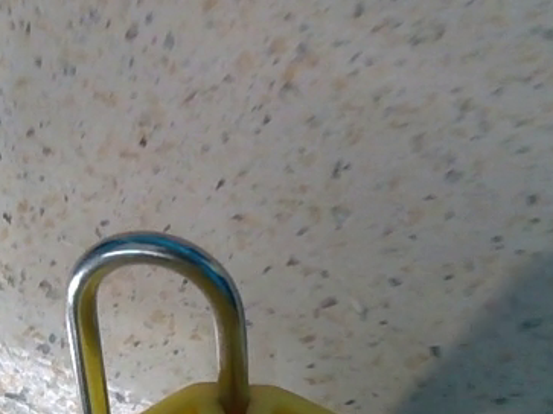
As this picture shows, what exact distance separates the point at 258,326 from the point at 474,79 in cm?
7.6

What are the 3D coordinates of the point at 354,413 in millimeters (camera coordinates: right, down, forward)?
(18, 47, 139)

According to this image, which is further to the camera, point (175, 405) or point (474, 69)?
point (474, 69)

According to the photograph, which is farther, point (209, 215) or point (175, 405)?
point (209, 215)

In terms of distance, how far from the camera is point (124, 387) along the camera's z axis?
0.472 ft

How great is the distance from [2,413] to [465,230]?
122mm

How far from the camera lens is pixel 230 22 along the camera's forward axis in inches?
5.65

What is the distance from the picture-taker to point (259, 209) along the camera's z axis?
0.142m

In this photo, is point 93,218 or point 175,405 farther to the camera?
point 93,218

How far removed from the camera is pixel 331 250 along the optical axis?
0.141 metres

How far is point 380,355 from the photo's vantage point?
139 mm

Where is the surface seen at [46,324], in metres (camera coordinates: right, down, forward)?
(-0.058, 0.030, 0.146)

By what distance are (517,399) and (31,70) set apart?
0.140 metres

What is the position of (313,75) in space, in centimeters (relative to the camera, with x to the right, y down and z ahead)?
(0.8, -3.1, 14.2)

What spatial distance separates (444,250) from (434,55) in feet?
0.147

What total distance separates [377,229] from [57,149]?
0.081 m

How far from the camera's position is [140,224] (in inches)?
5.68

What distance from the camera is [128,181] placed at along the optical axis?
145mm

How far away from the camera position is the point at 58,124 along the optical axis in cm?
14.7

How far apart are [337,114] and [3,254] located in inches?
3.56

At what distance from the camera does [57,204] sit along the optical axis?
14.6cm
